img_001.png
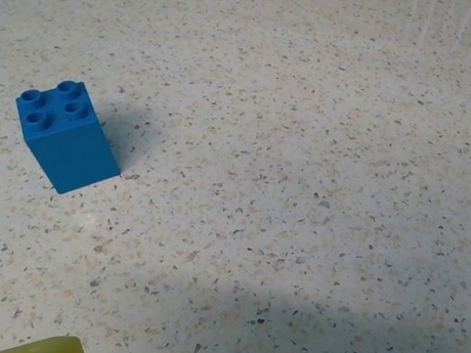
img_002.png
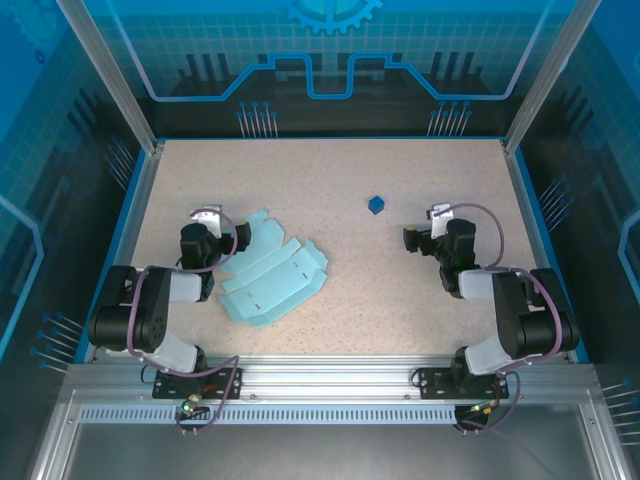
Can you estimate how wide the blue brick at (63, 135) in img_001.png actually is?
3.2 cm

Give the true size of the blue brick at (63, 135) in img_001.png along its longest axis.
4.8 cm

